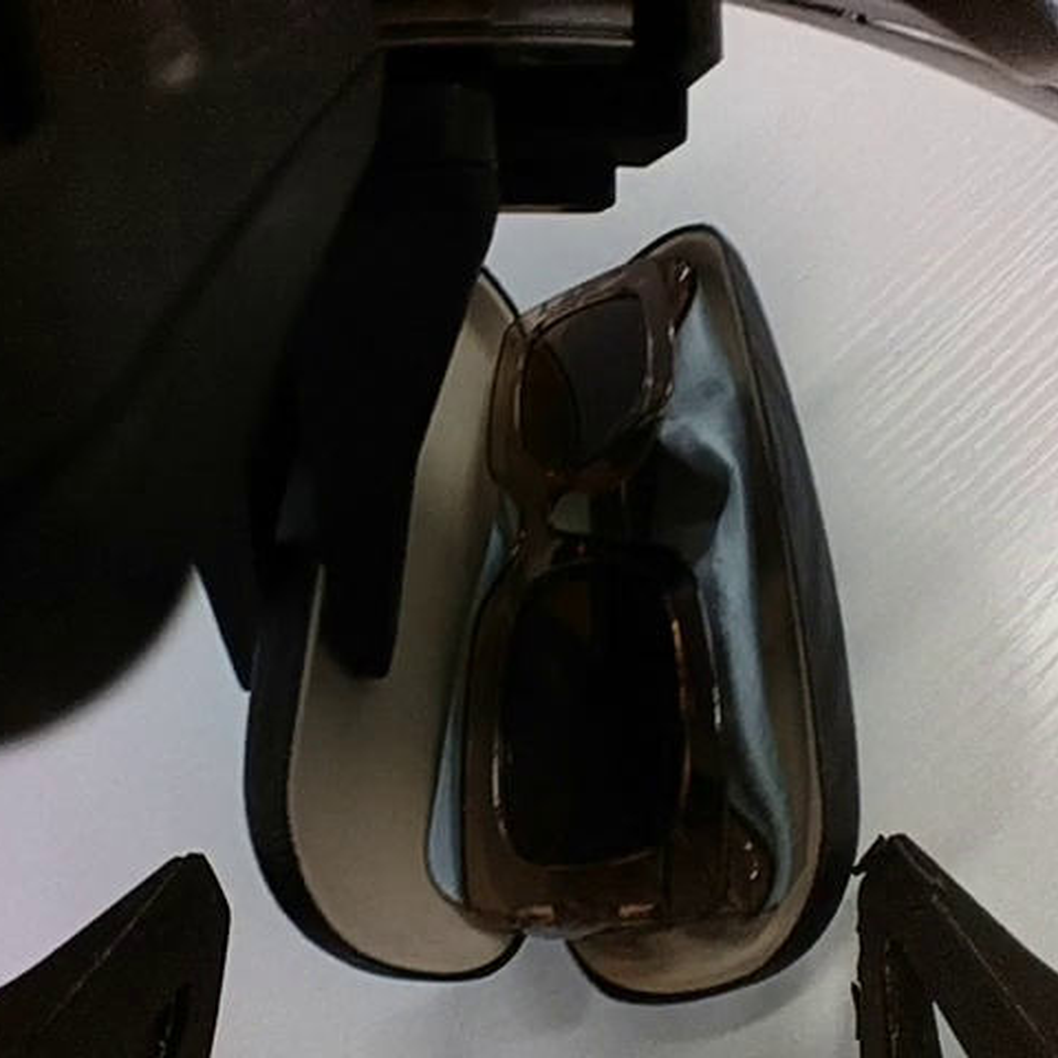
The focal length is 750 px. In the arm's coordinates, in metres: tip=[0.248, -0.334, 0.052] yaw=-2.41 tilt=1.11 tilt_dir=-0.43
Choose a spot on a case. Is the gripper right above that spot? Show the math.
Case: at (349, 759)
Spot straight below the gripper: (576, 904)
Error right in the image ≈ -0.015 m
Error up in the image ≈ 0.019 m
Image right, in the arm's axes = (cos(yaw), sin(yaw)) = (cos(-2.41), sin(-2.41)) = (-0.744, -0.668)
Image up, in the arm's axes = (-sin(yaw), cos(yaw)) = (0.668, -0.744)
Move = error right * image right + error up * image up = -0.015 * (-0.744, -0.668) + 0.019 * (0.668, -0.744) = (0.024, -0.004) m
Goal = tip + move = (0.248, -0.334) + (0.024, -0.004) = (0.272, -0.338) m
Length of the move = sqrt(0.024^2 + (-0.004)^2) = 0.024 m
Lined up (within 0.02 m)? 0.024 >= 0.02, so no
